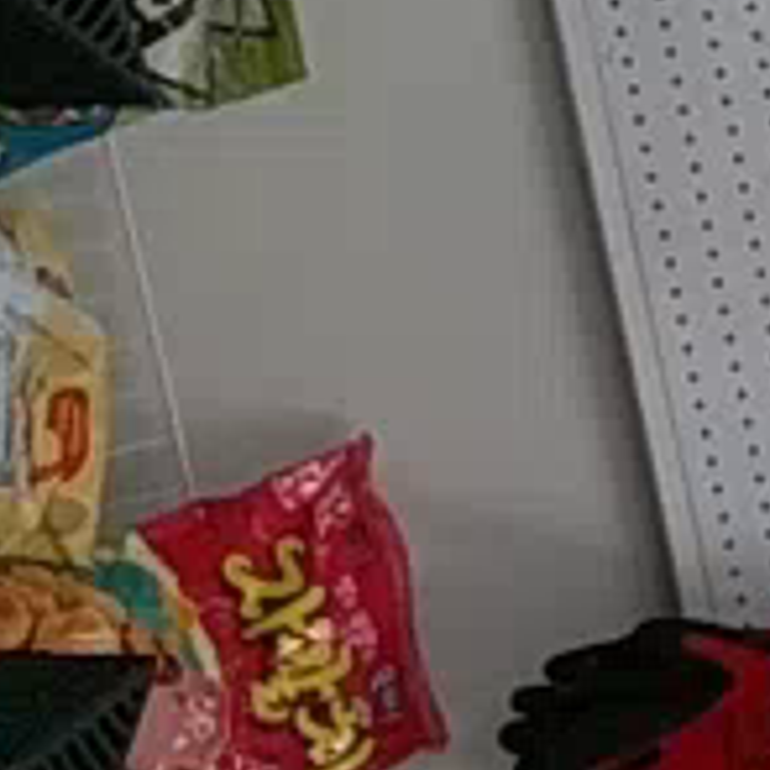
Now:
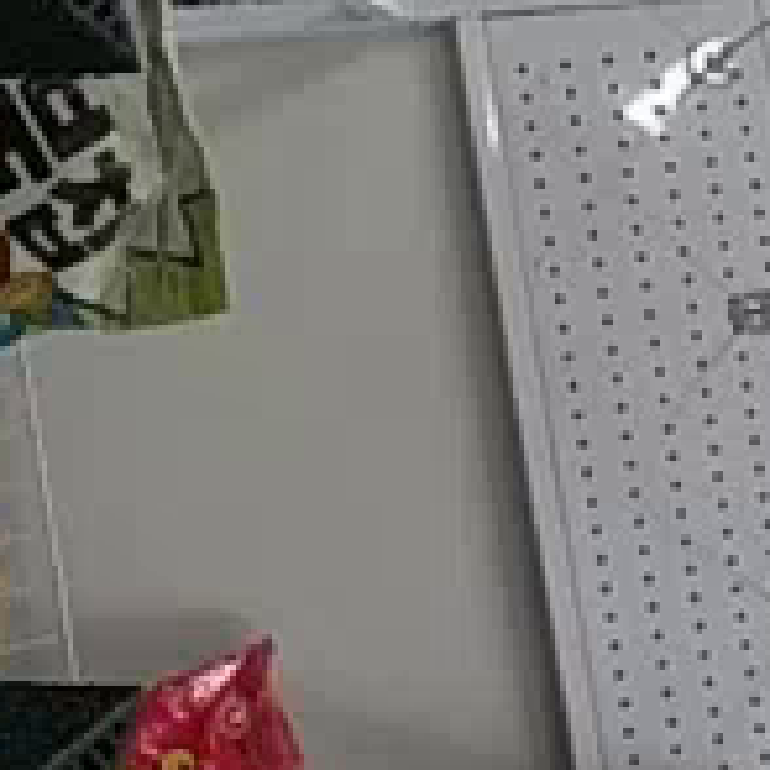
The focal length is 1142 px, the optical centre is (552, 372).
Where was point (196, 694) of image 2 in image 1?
[302, 485]
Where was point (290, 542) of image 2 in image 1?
[383, 343]
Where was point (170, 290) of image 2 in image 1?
[249, 63]
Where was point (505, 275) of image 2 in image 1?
[578, 68]
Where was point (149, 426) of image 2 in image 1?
[240, 237]
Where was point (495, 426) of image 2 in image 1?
[576, 223]
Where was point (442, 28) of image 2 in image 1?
out of view
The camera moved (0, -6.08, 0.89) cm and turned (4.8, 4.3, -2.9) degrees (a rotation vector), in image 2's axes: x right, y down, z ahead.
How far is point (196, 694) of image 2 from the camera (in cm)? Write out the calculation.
In image 1: (302, 485)
Lens distortion: small
Corrected for the turn = (302, 485) rotated by (-4.8, -4.3, 2.9) degrees = (199, 570)
Parallax in y = 570 - 694 = -124 px
Pixels from centre = 570 - 372 = 198 px
Depth = (focal length * move down - pixels from centre * move ahead) / parallax = (1142 * (-6.08) - 198 * 0.89) / (-124) = (-6943.36 - 176.22) / (-124) = -7119.58 / (-124) = 57.4 cm
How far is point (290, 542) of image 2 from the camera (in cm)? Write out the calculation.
In image 1: (383, 343)
Lens distortion: small
Corrected for the turn = (383, 343) rotated by (-4.8, -4.3, 2.9) degrees = (293, 428)
Parallax in y = 428 - 542 = -114 px
Pixels from centre = 428 - 372 = 56 px
Depth = (focal length * move down - pixels from centre * move ahead) / parallax = (1142 * (-6.08) - 56 * 0.89) / (-114) = (-6943.36 - 49.84) / (-114) = -6993.2 / (-114) = 61.3 cm
